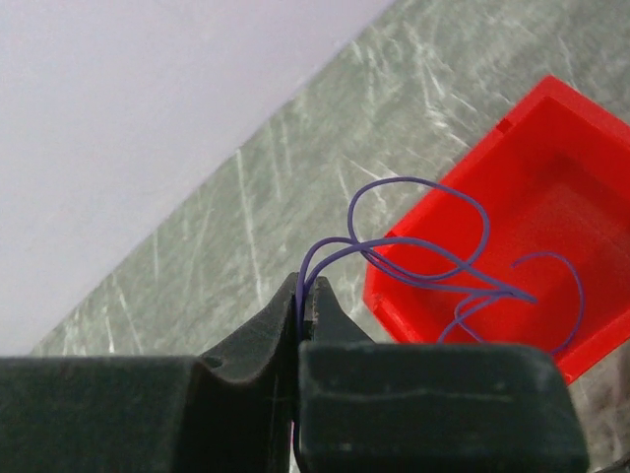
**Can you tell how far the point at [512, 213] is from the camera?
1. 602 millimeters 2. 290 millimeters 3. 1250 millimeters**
2.

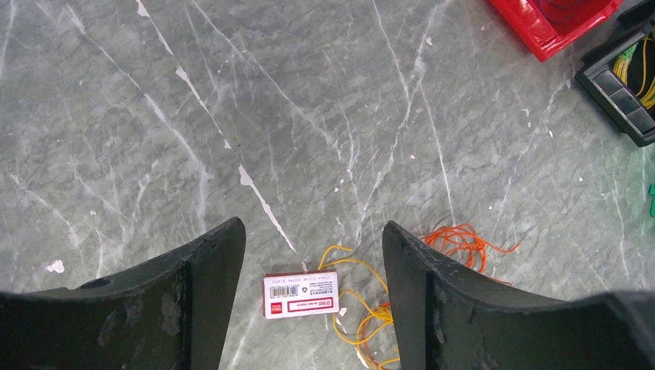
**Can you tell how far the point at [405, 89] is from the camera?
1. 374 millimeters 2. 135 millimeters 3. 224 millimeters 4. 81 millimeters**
1.

